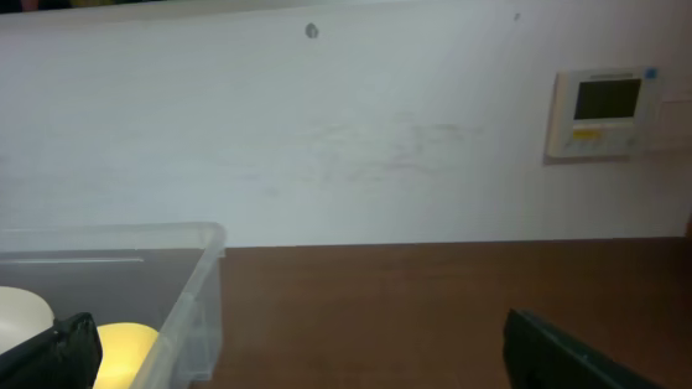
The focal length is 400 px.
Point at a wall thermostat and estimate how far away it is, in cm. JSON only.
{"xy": [605, 97], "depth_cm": 55.7}
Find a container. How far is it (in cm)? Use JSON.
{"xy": [131, 274], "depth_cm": 45.8}
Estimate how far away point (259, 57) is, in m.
0.584
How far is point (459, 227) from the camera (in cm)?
64.1
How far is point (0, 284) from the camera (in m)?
0.475
